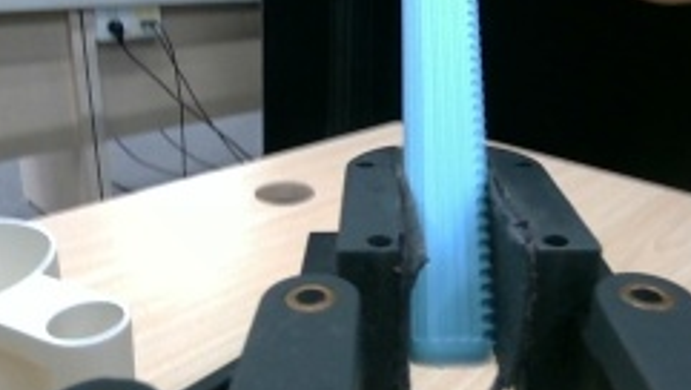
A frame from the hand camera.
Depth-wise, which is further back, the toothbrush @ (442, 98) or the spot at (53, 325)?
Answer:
The farther one is the spot at (53, 325).
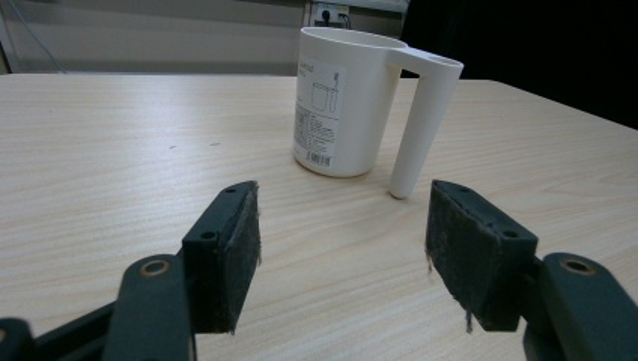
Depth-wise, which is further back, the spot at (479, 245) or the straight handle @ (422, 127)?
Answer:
The farther one is the straight handle @ (422, 127).
